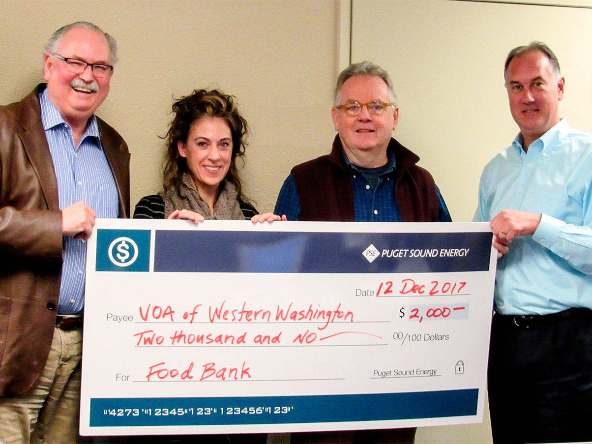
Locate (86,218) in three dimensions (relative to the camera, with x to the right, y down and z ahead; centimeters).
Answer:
(-64, -1, 164)

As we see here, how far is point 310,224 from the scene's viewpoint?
1781 mm

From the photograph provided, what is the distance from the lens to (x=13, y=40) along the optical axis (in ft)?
7.75

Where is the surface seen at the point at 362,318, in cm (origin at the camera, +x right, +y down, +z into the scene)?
(23, 33, 183)

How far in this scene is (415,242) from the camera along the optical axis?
1840 mm

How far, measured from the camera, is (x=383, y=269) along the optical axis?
1.83m

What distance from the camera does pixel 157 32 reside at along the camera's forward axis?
8.13 feet

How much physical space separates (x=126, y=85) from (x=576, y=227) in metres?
1.95

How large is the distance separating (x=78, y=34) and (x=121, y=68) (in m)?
0.66

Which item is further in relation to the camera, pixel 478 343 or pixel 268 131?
pixel 268 131

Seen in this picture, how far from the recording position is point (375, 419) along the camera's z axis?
1852 millimetres

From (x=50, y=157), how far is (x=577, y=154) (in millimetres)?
1805

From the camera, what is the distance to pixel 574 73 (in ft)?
9.19

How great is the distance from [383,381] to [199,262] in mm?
751

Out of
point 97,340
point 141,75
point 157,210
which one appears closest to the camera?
point 97,340

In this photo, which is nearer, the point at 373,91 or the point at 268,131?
the point at 373,91

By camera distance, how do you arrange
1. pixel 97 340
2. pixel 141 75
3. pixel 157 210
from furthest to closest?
pixel 141 75, pixel 157 210, pixel 97 340

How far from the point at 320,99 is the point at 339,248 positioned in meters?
1.06

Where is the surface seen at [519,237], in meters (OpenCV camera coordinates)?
(0.82, 0.06, 1.97)

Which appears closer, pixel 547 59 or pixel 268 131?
pixel 547 59

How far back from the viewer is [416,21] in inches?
105

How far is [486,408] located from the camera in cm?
286

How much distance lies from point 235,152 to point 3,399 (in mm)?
1221
